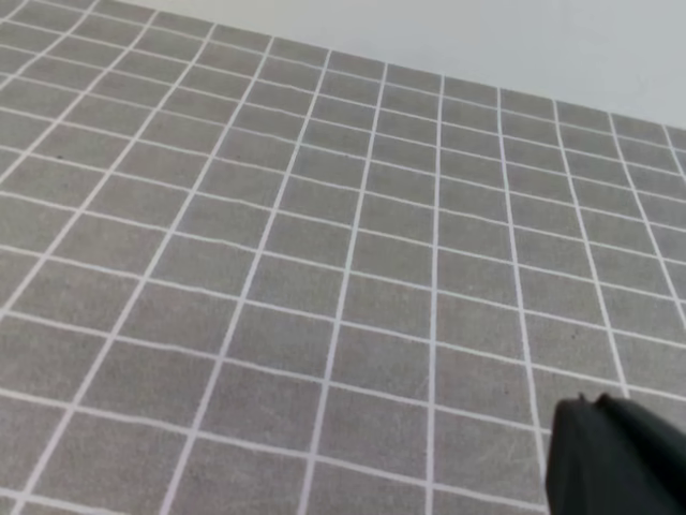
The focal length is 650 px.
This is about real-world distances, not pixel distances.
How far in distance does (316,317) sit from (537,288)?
0.14 meters

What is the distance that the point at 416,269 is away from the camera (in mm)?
368

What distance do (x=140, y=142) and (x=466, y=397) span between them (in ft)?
0.83

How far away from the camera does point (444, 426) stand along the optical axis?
28.9cm

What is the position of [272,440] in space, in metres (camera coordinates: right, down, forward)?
(-0.024, 0.067, 0.267)

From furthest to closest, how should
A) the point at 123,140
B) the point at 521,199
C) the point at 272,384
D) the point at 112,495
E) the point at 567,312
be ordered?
the point at 521,199
the point at 123,140
the point at 567,312
the point at 272,384
the point at 112,495

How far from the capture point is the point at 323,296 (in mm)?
337

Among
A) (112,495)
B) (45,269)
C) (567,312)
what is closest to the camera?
(112,495)

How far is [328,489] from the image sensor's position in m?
0.26

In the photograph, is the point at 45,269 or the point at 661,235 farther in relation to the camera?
the point at 661,235

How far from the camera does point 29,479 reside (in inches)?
9.32

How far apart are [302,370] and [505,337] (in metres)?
0.11

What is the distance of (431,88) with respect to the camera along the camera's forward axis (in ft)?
1.80

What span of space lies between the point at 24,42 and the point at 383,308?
341 millimetres

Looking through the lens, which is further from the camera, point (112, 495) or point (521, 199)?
point (521, 199)

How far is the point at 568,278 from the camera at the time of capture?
0.39 metres

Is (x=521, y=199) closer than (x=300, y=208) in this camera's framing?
No

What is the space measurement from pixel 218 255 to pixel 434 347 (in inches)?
4.81

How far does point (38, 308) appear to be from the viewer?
0.971ft

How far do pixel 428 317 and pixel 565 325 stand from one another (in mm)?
79

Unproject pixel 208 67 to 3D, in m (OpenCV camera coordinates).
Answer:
(-0.094, -0.161, 0.503)

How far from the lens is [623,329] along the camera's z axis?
0.36 m

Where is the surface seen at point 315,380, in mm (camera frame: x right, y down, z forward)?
(-7, 47, 294)
